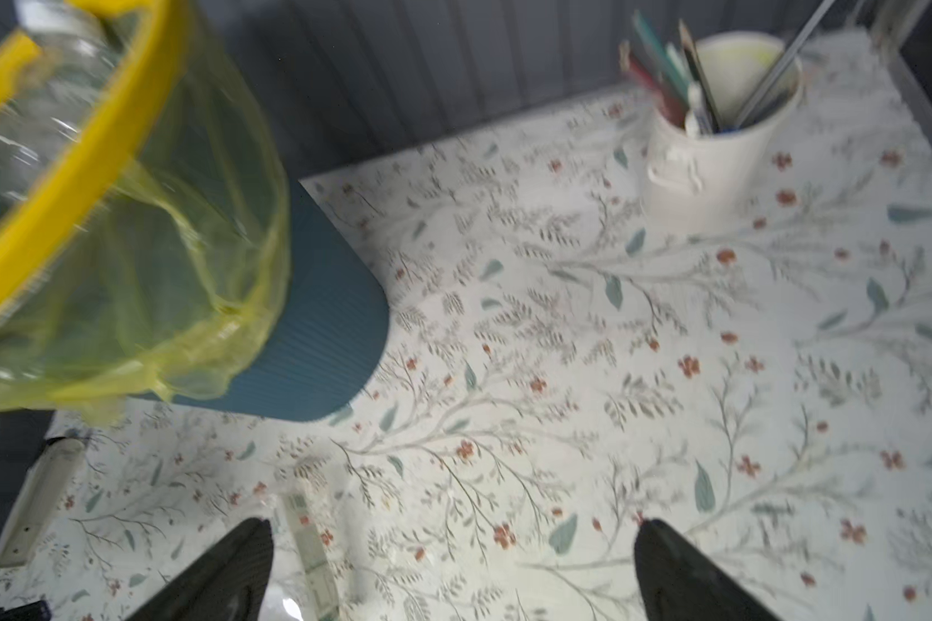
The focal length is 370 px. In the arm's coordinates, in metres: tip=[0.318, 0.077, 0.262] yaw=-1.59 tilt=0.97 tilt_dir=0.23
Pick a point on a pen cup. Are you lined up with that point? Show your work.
Pen cup: pixel (715, 161)
Where the gripper would land if lowered vertically: (553, 528)
Offset right in the picture ~ 0.157 m
Offset up in the picture ~ 0.229 m
Picture right, in the arm's axes = (cos(yaw), sin(yaw)) = (cos(-1.59), sin(-1.59)) = (-0.019, -1.000)
Picture up, in the arm's axes = (-sin(yaw), cos(yaw)) = (1.000, -0.019)
Move = offset right * picture right + offset up * picture up = 0.157 * (-0.019, -1.000) + 0.229 * (1.000, -0.019) = (0.226, -0.161) m
New position = tip + move = (0.318, 0.077) + (0.226, -0.161) = (0.544, -0.084) m
Distance to move = sqrt(0.226**2 + (-0.161)**2) = 0.277 m
Lined up (within 0.02 m)? 0.277 >= 0.02, so no
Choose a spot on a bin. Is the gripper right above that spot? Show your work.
Bin: pixel (54, 191)
Where the gripper would land if lowered vertically: (553, 528)
Offset right in the picture ~ -0.150 m
Offset up in the picture ~ 0.117 m
Picture right, in the arm's axes = (cos(yaw), sin(yaw)) = (cos(-1.59), sin(-1.59)) = (-0.019, -1.000)
Picture up, in the arm's axes = (-sin(yaw), cos(yaw)) = (1.000, -0.019)
Move = offset right * picture right + offset up * picture up = -0.150 * (-0.019, -1.000) + 0.117 * (1.000, -0.019) = (0.120, 0.148) m
New position = tip + move = (0.318, 0.077) + (0.120, 0.148) = (0.438, 0.225) m
Distance to move = sqrt(0.120**2 + 0.148**2) = 0.191 m
Lined up (within 0.02 m)? 0.191 >= 0.02, so no
